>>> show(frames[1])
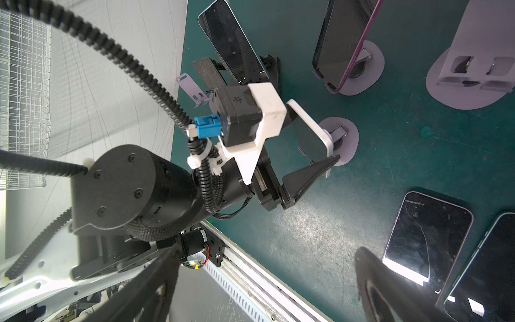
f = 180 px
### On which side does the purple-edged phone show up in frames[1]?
right

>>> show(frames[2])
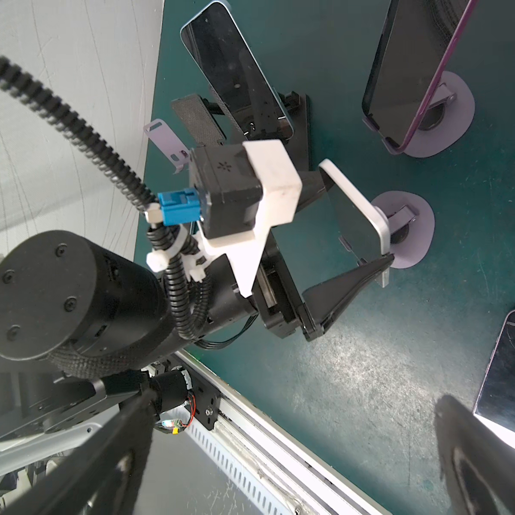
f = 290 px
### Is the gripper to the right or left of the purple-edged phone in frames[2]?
left

